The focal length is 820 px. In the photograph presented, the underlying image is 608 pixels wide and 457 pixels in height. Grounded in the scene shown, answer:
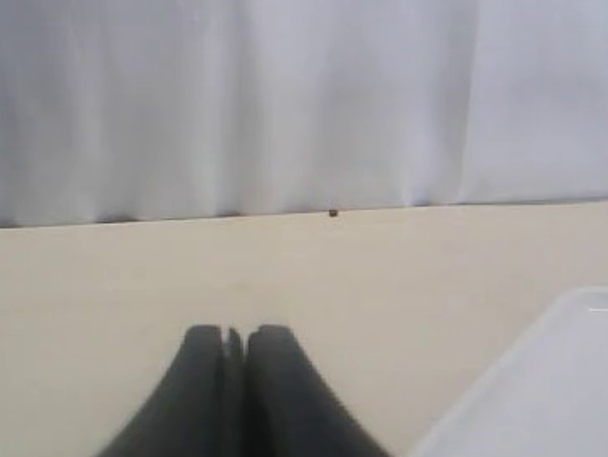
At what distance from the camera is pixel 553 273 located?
593 mm

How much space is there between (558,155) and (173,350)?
368 mm

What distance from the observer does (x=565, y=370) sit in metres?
0.491

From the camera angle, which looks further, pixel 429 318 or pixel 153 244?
pixel 153 244

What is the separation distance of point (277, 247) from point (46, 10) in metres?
0.251

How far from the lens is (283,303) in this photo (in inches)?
22.35

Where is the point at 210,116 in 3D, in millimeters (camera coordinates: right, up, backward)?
(-75, 90, -658)

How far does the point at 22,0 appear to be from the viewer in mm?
604

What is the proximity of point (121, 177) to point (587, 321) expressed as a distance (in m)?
0.371

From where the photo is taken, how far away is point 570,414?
45.8cm

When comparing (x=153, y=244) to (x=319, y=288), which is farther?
(x=153, y=244)

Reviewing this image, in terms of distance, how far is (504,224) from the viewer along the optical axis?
0.663 metres

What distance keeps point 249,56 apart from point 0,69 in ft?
0.634

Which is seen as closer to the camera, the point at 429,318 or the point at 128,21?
the point at 429,318

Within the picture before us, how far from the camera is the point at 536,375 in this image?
489 millimetres

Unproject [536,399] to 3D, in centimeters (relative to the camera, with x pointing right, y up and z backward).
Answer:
(12.7, -9.3, -46.9)

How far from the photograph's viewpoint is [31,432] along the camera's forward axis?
0.455 m

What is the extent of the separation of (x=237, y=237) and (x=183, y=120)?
0.104 metres

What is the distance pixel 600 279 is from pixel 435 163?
168 mm

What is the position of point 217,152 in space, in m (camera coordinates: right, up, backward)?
(-0.071, 0.063, -0.673)

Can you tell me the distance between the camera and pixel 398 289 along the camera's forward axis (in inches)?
22.79
